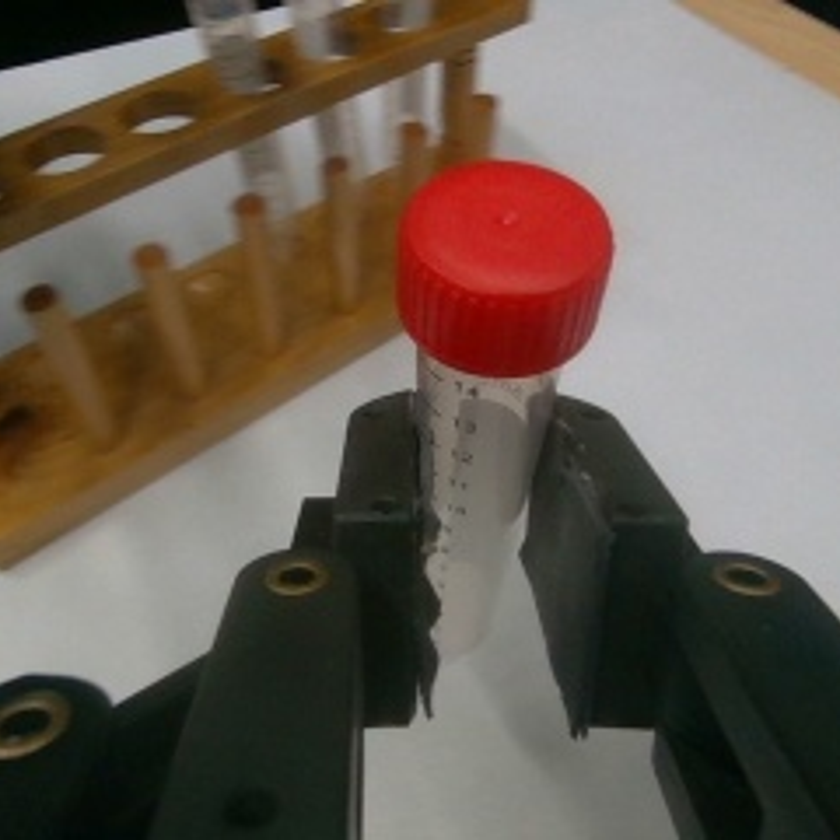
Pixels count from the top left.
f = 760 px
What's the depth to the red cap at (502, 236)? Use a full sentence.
Seen from the camera, the red cap at (502, 236) lies at a depth of 0.069 metres.
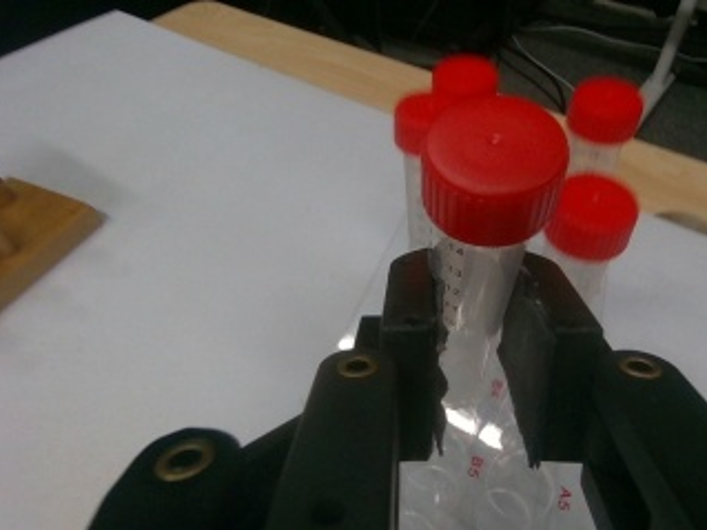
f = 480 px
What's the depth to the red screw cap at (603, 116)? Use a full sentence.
Seen from the camera, the red screw cap at (603, 116) lies at a depth of 0.138 metres.
